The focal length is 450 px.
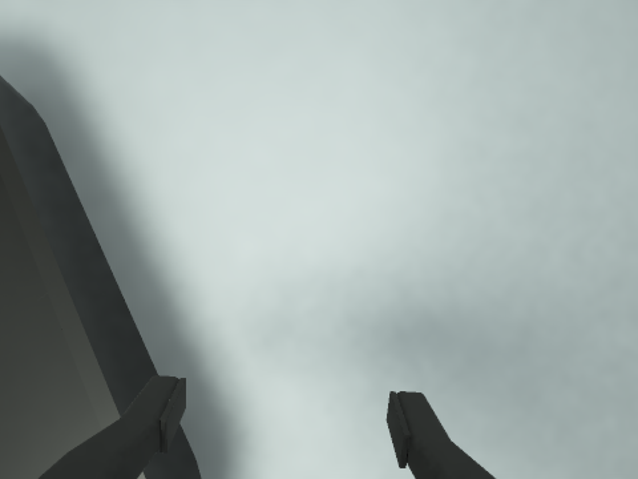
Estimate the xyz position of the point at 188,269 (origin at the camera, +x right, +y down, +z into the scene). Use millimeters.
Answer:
(-64, 15, 215)

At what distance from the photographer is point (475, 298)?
0.211m

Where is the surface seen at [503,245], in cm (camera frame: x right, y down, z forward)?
(8.8, 0.3, 21.9)

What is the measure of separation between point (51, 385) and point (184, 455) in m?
0.072

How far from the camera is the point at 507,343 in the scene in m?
0.205

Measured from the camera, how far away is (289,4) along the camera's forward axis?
0.858 ft

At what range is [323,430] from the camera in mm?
194

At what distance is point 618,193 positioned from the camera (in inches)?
8.92

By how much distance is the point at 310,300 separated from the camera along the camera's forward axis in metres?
0.211

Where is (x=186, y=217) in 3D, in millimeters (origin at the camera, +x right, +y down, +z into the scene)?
(-67, -11, 223)

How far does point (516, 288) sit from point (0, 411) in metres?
0.242

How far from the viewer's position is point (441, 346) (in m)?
0.205

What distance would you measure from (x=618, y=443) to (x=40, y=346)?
0.258 m

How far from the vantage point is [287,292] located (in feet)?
0.695

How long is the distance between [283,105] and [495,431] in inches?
7.38

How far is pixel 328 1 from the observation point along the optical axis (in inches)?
10.31
